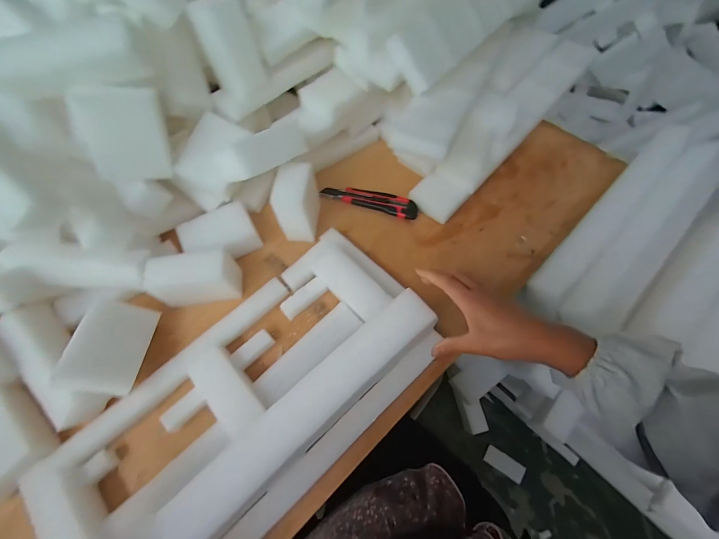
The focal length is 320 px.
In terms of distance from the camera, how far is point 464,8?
46.5cm

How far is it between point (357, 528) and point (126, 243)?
0.491 meters

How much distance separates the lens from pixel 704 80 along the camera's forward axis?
1.295 metres

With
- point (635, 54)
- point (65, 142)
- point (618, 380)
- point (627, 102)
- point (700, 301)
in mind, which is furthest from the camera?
point (627, 102)

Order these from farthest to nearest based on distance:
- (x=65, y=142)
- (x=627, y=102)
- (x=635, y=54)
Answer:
1. (x=627, y=102)
2. (x=635, y=54)
3. (x=65, y=142)

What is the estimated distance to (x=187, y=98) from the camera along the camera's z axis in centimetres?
50.8

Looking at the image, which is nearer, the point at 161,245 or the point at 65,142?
the point at 65,142

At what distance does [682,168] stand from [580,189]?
7.06 inches

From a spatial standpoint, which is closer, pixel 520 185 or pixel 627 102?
pixel 520 185

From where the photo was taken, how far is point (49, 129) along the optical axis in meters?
0.425

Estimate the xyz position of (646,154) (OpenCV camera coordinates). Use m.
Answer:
(0.519, -0.209, 0.571)

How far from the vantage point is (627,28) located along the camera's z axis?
105.4 centimetres

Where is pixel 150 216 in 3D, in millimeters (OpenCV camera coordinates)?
(-332, -84, 501)

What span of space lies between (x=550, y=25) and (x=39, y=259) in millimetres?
1860

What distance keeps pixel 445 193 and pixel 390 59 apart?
22.4cm

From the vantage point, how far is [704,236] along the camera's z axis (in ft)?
1.842

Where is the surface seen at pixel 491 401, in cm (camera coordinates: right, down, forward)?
(41.8, 42.0, 100.2)

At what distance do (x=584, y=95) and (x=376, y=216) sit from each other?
55.10 inches

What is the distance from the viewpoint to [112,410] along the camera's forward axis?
419mm

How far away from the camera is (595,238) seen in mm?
538

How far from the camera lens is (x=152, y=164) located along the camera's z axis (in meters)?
0.480

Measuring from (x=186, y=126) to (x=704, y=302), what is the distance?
2.973 ft

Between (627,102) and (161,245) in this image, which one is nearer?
(161,245)
